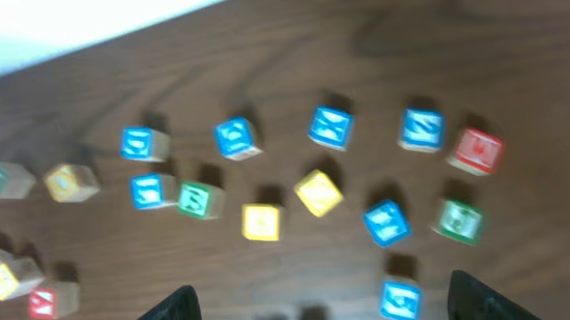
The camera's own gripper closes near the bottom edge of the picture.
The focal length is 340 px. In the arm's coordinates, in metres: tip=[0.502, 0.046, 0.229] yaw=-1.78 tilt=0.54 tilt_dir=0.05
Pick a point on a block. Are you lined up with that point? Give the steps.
Block: pixel (318, 192)
Where the gripper would land: (352, 242)
Error right in the picture ~ -0.028 m
Error up in the picture ~ 0.046 m
Picture right, in the arm's axes = (cos(yaw), sin(yaw)) = (cos(-1.78), sin(-1.78)) = (-0.208, -0.978)
Picture up, in the arm's axes = (-sin(yaw), cos(yaw)) = (0.978, -0.208)
Move = error right * picture right + error up * picture up = -0.028 * (-0.208, -0.978) + 0.046 * (0.978, -0.208) = (0.051, 0.018) m
Target = tip + move = (0.502, 0.046) + (0.051, 0.018) = (0.553, 0.064) m
Length of the move = sqrt(0.051**2 + 0.018**2) = 0.054 m
Lined up (within 0.02 m)? 0.054 >= 0.02, so no
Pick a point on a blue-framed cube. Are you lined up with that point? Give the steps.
Blue-framed cube: pixel (235, 134)
Where the gripper would land: (352, 242)
Error right in the picture ~ -0.107 m
Error up in the picture ~ 0.102 m
Picture right, in the arm's axes = (cos(yaw), sin(yaw)) = (cos(-1.78), sin(-1.78)) = (-0.208, -0.978)
Picture up, in the arm's axes = (-sin(yaw), cos(yaw)) = (0.978, -0.208)
Move = error right * picture right + error up * picture up = -0.107 * (-0.208, -0.978) + 0.102 * (0.978, -0.208) = (0.122, 0.083) m
Target = tip + move = (0.502, 0.046) + (0.122, 0.083) = (0.624, 0.129) m
Length of the move = sqrt(0.122**2 + 0.083**2) = 0.148 m
Lined up (within 0.02 m)? 0.148 >= 0.02, so no
